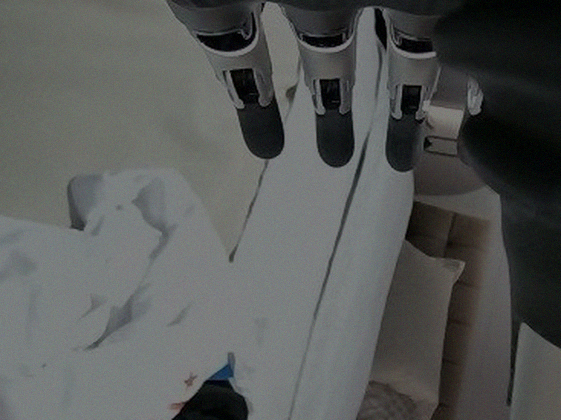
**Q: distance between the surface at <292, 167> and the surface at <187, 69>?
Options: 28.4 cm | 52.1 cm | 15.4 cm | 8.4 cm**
28.4 cm

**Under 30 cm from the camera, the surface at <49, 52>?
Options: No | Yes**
No

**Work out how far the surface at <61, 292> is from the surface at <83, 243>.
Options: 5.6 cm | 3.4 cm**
5.6 cm

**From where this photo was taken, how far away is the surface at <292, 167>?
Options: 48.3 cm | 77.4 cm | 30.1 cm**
77.4 cm

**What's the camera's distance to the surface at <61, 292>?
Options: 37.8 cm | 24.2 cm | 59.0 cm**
37.8 cm

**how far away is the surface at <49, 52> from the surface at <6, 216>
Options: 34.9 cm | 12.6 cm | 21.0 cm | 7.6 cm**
12.6 cm

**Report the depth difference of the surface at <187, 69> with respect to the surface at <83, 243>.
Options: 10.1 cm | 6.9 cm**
10.1 cm

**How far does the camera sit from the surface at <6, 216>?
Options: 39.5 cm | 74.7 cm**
39.5 cm

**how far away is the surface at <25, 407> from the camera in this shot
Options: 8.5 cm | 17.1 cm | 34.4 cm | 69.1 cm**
34.4 cm

